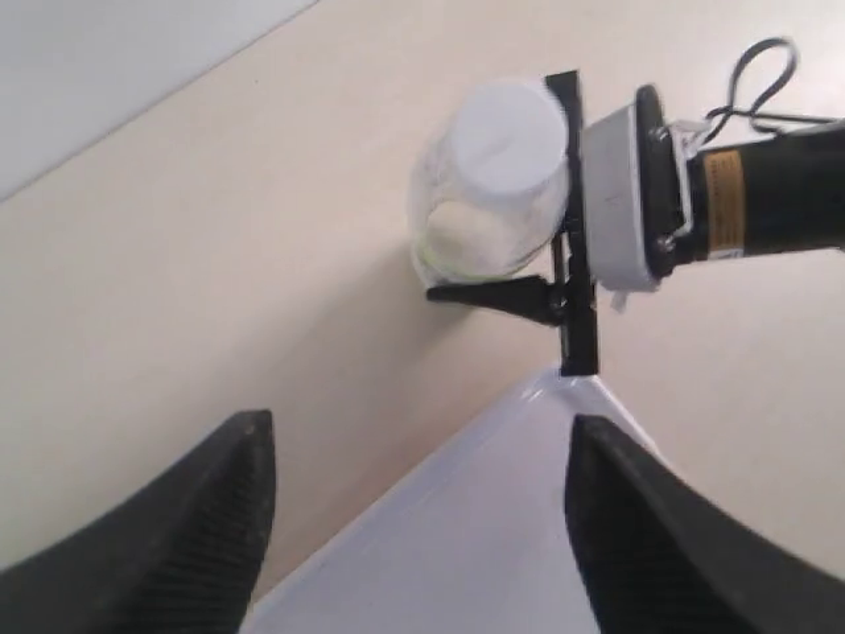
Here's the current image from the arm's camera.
whats the distance to the label from the gripper fingers
Roughly is fine. 243 millimeters
Tell me how much farther the gripper must advance to line up with the white bottle cap. Roughly is fine. 97 millimeters
Is the white bottle cap sitting left or right of the fingertips? right
